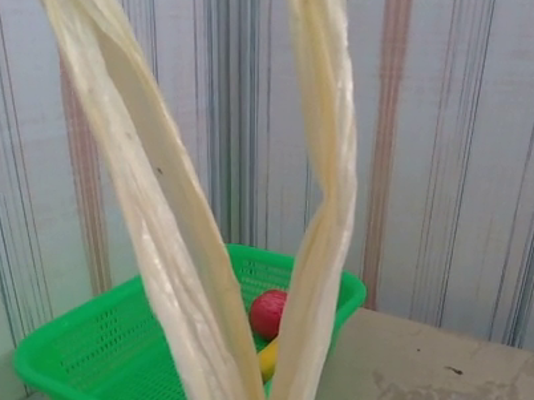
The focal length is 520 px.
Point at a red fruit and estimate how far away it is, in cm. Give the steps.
Pixel: (266, 310)
Edges: (261, 335), (271, 289)
Apparent span = √((271 − 261)² + (335 − 289)²) = 47 px
Physical span ≈ 6.1 cm
Depth = focal length × physical span / apparent span = 520 × 6.1 / 47 = 67.5 cm
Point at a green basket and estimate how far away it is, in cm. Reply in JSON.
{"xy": [100, 360], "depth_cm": 60.5}
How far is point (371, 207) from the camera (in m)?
0.802
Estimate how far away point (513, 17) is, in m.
0.629
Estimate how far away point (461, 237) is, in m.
0.748
